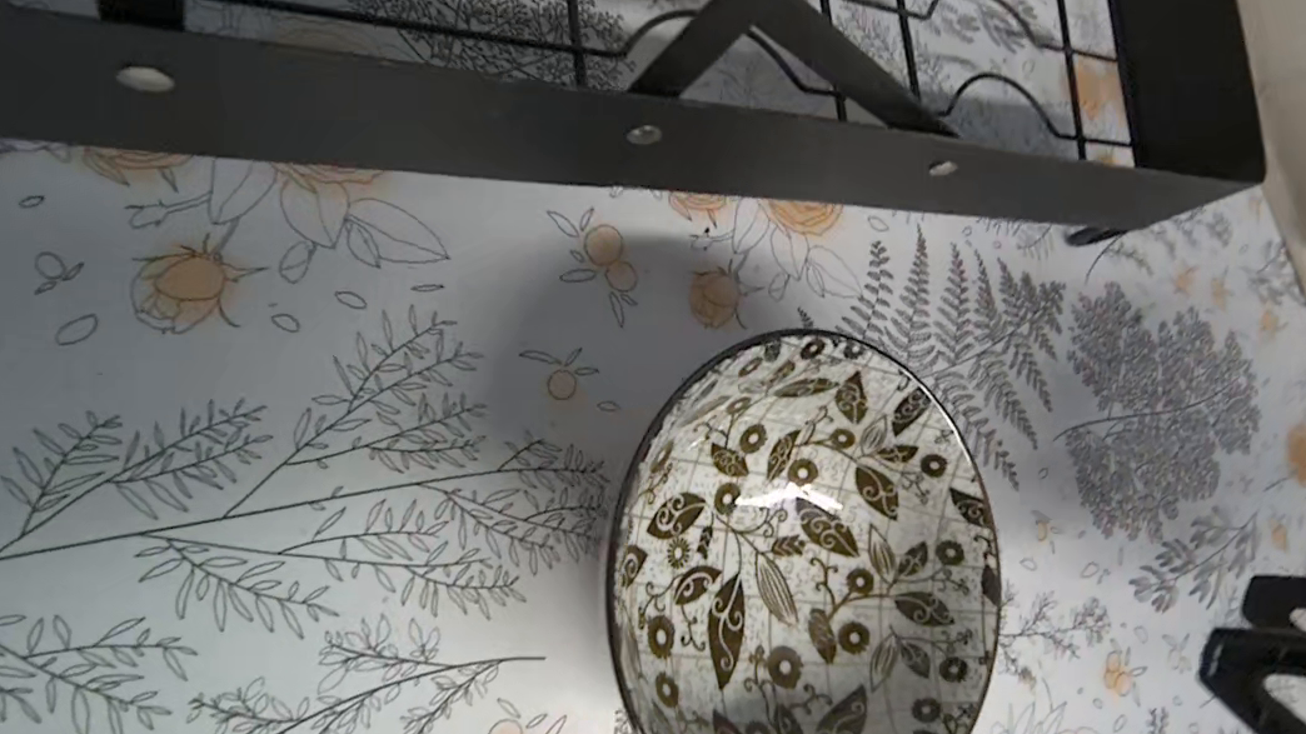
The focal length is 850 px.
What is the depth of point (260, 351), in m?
0.20
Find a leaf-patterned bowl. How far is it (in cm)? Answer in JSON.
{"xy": [799, 569], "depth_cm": 25.6}
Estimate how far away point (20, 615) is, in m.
0.17
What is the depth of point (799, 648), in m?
0.25
